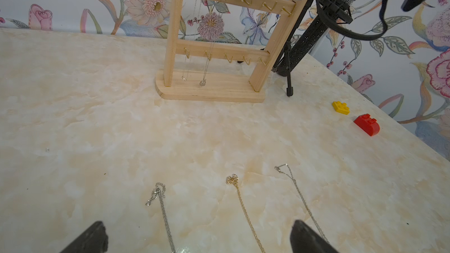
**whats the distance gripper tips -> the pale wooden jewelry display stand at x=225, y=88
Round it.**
That's about 36 cm.

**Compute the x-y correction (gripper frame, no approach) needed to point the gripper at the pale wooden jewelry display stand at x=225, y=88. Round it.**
It's 6 cm right and 3 cm down in the gripper's frame.

